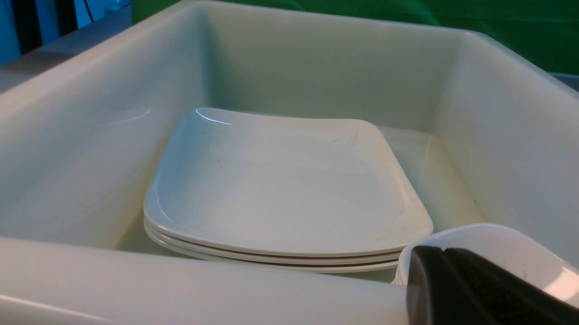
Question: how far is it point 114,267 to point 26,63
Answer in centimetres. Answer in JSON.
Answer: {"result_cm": 73.1}

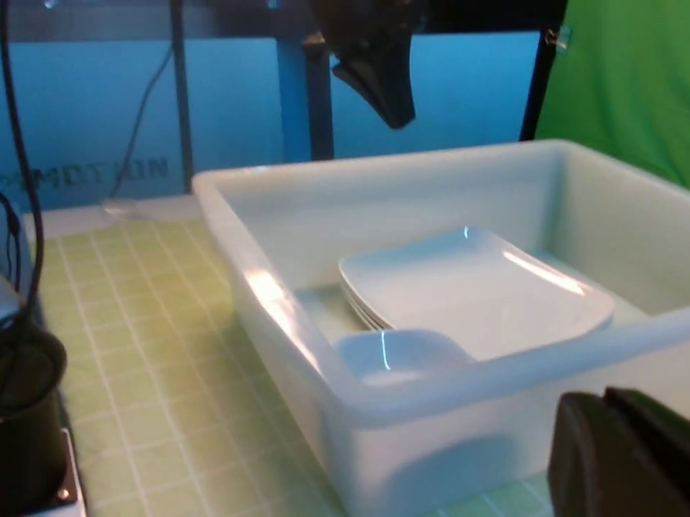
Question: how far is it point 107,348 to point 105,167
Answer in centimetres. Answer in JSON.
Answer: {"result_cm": 41.6}

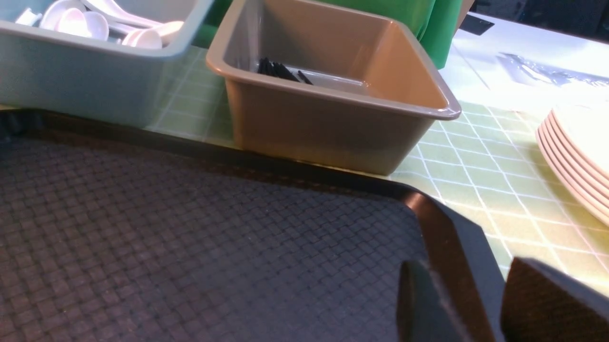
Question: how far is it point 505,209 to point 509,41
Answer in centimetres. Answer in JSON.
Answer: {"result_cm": 81.6}

